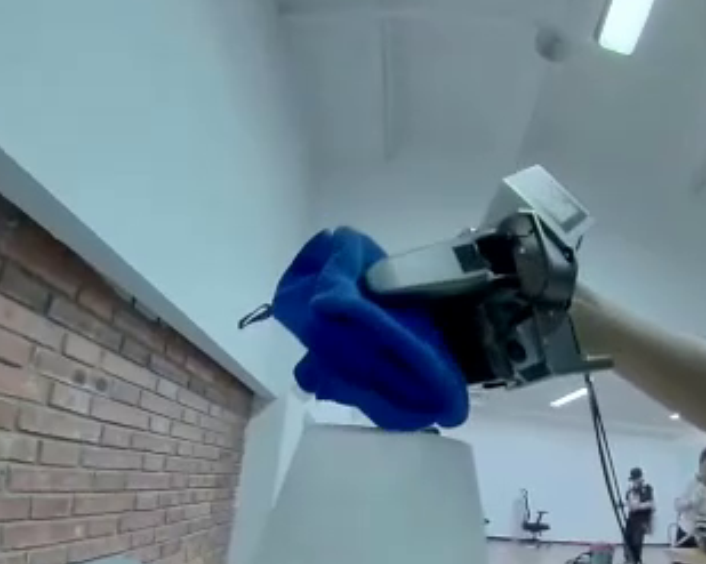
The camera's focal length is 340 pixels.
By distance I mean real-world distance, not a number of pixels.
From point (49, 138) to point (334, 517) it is 669 mm.
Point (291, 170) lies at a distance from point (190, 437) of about 1472 mm.
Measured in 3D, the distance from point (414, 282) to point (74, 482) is 824 mm.
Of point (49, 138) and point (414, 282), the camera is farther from point (49, 138).
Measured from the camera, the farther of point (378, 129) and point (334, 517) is point (378, 129).
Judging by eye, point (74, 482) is 515 mm from the camera.
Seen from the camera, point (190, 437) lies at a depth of 1046 mm.
